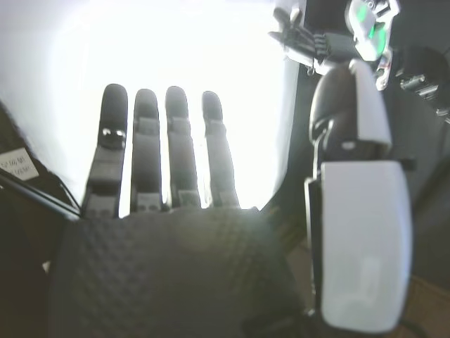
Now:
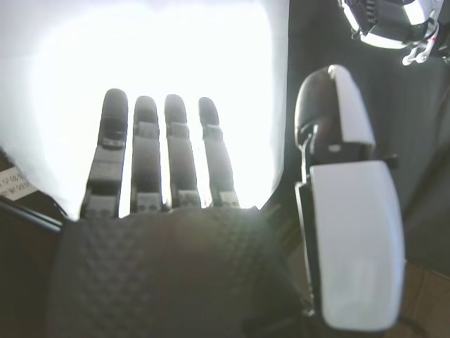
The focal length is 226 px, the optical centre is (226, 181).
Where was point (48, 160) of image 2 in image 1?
[59, 137]
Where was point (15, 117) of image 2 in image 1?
[31, 90]
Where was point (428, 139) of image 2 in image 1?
[432, 151]
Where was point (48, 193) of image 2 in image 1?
[55, 172]
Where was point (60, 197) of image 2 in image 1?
[66, 177]
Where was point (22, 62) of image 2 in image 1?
[43, 34]
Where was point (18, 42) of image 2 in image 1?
[41, 13]
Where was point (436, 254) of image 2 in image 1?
[432, 265]
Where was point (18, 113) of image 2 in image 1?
[34, 86]
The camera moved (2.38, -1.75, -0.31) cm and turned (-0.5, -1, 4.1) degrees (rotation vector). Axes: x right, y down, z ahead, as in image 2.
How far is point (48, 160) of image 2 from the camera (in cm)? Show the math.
Same point in image 1: (59, 137)
Lens distortion: too large to triangulate
Depth by eye ~ 31.8 cm
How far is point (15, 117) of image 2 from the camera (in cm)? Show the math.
Same point in image 1: (31, 90)
Lens distortion: too large to triangulate
Depth by eye ~ 27.6 cm
